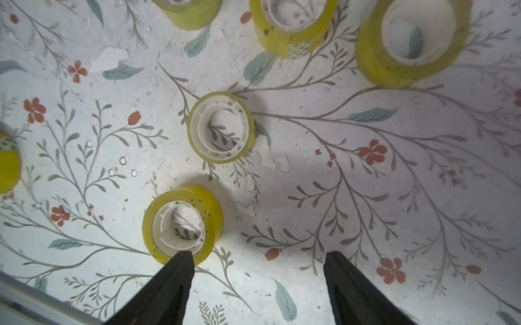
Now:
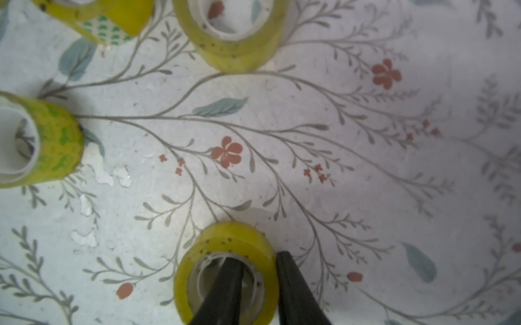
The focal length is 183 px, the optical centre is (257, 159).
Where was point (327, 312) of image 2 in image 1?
[444, 295]
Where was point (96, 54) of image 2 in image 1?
[275, 65]
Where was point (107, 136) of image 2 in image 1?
[274, 130]
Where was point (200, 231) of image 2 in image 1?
[341, 214]
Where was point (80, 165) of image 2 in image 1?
[251, 151]
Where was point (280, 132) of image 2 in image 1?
[422, 139]
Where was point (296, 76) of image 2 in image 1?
[443, 94]
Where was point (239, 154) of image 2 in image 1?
[383, 155]
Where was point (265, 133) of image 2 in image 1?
[409, 140]
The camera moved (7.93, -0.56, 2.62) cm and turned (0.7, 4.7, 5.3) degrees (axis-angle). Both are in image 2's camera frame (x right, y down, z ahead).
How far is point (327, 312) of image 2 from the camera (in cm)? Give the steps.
Same point in image 1: (444, 295)
Lens distortion: small, but non-square pixels can throw off triangulation
Depth ≈ 10.0 cm
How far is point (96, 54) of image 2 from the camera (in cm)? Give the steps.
Same point in image 1: (275, 65)
Lens distortion: small, but non-square pixels can throw off triangulation
Depth ≈ 9.4 cm
